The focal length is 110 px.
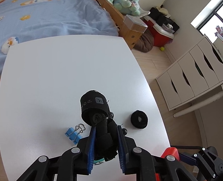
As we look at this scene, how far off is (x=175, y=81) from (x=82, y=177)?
961mm

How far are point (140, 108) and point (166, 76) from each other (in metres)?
0.850

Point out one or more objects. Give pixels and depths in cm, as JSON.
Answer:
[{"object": "black fabric strap", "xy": [95, 106], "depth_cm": 11.7}, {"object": "white table", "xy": [69, 67], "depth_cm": 20.9}]

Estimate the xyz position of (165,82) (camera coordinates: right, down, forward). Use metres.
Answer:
(0.506, -0.090, 0.945)

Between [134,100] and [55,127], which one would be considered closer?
[55,127]

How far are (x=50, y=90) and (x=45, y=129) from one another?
0.228ft

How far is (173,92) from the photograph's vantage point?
0.876 metres

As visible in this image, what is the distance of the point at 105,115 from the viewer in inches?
4.75

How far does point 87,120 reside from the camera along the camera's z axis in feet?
0.413

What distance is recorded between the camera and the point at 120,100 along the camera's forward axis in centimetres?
21.4

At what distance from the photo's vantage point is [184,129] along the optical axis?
3.017 feet

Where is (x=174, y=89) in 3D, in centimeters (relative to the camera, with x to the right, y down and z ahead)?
(55.8, -2.7, 85.8)

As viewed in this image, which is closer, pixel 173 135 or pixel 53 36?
pixel 53 36

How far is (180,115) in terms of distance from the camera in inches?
34.54

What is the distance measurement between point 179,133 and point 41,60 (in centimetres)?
116.7

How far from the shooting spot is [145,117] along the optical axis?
197mm

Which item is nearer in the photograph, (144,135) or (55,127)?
(55,127)

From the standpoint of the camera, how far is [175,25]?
1104mm
